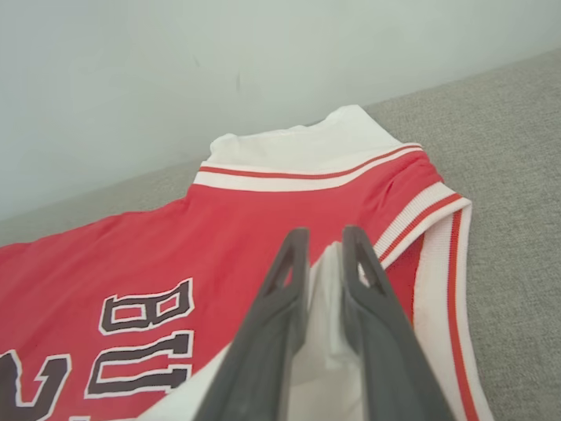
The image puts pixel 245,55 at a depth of 45.3 centimeters.
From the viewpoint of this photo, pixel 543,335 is 13.0 centimeters away.
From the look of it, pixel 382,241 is 17.2 centimeters from the camera.
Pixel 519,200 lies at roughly 17.9 centimeters from the camera.
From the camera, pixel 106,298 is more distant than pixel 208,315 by 4.7 centimeters.
